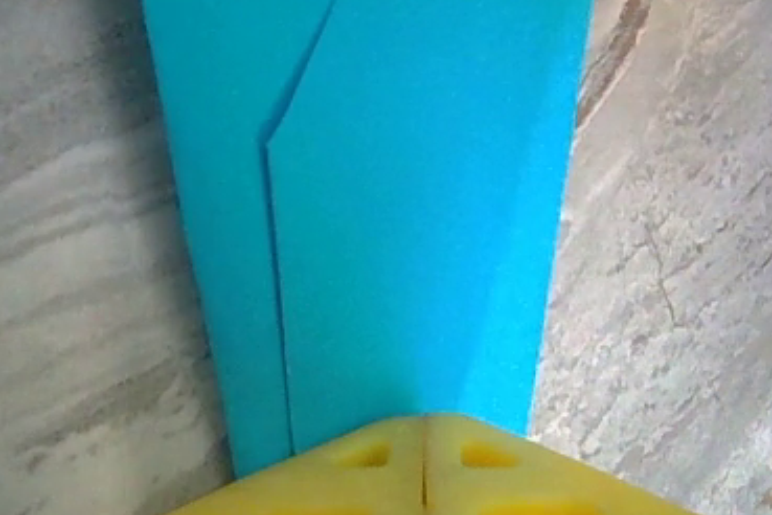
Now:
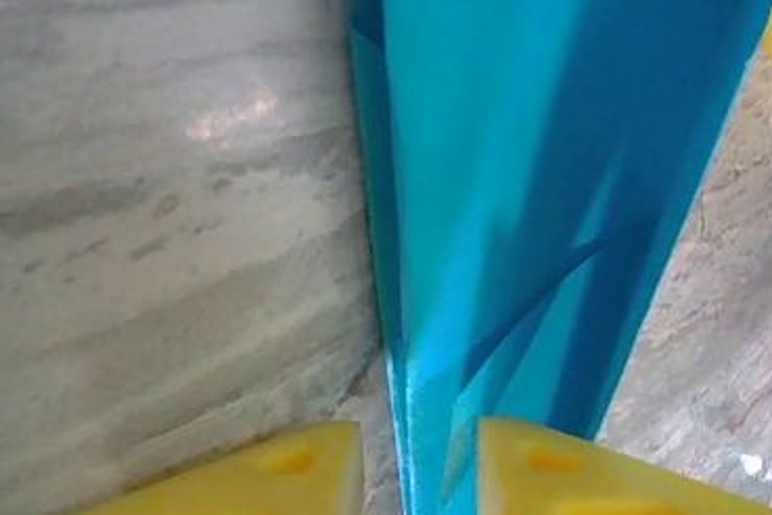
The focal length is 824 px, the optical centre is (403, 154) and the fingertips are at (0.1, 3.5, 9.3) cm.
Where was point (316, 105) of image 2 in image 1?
[140, 341]
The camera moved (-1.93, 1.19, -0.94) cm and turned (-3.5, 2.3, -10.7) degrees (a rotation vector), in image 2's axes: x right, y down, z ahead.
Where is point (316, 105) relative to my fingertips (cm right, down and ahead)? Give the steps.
Match in image 1: (140, 341)
Lens distortion: small
Corrected for the turn = (140, 341) rotated by (3.5, -2.3, 10.7) degrees = (80, 236)
Parallax in x = 80 − 316 = -236 px
Pixels from centre = 80 − 403 = -323 px
Depth = (focal length × move right − pixels from centre × move ahead) / parallax = (824 × (-1.93) − (-323) × (-0.94)) / (-236) = (-1590.32 − 303.62) / (-236) = -1893.94 / (-236) = 8.0 cm
Right of the camera = (x − centre x) × depth / focal length = (316 − 403) × 8.0 / 824 = -0.8 cm
Down from the camera = (y − centre y) × depth / focal length = (105 − 154) × 8.0 / 824 = -0.5 cm
From the fingertips = (right, down, depth) − fingertips = (-0.8, -0.5, 8.0) − (0.1, 3.5, 9.3) = (-0.9, -4.0, -1.3) cm
Would closing now pinch that exact spot? no
